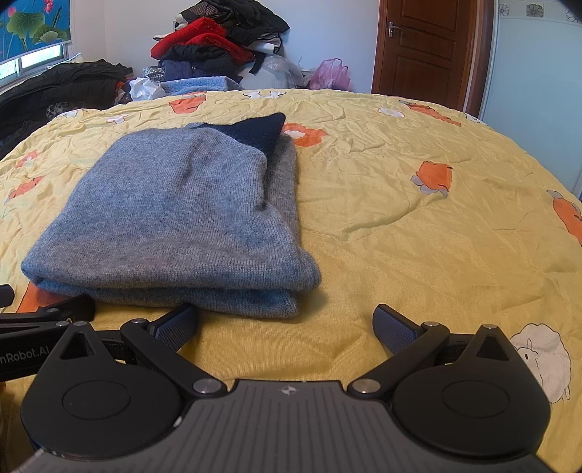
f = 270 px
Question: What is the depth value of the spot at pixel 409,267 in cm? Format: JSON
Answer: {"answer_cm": 17.3}

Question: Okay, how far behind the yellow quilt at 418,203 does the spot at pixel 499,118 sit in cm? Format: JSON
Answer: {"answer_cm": 62.2}

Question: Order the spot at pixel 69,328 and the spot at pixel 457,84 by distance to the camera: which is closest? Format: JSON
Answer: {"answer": "spot at pixel 69,328"}

